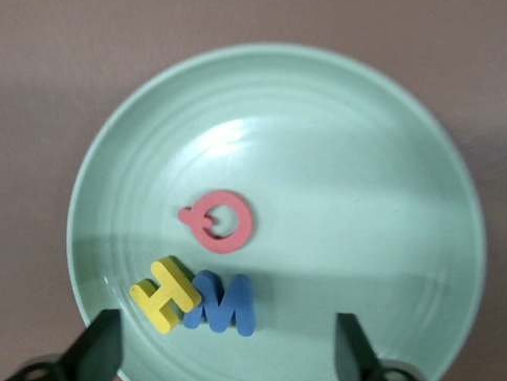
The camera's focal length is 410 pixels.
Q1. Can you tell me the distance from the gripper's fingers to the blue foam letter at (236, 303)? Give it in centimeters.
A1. 5.1 centimeters

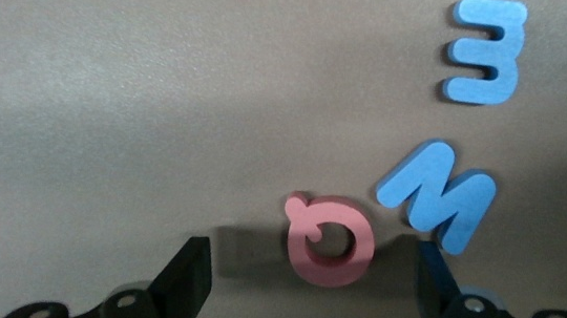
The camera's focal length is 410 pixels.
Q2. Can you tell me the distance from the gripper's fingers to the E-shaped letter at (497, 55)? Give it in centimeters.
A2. 10.7 centimeters

